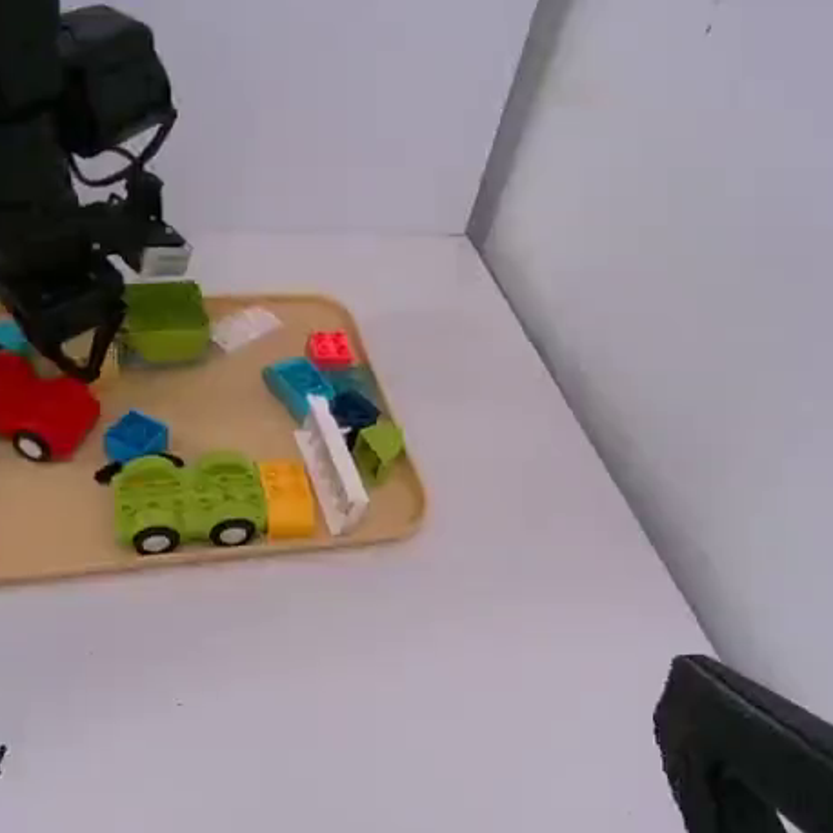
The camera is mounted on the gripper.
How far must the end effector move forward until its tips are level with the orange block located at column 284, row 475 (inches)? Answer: 14.2
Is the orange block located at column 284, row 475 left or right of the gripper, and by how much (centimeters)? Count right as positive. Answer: -2.7
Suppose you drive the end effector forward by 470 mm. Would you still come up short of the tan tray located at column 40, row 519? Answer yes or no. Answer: no
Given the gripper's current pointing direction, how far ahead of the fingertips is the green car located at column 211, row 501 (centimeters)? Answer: 32.4
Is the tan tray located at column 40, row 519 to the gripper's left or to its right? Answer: left
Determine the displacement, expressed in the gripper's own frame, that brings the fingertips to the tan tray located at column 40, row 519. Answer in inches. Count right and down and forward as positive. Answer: (-7.2, 6.8, 12.5)
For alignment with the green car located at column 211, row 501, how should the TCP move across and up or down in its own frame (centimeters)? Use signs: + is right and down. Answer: (-7.2, 16.4)
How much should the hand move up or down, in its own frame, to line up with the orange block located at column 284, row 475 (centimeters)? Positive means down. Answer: 16.5
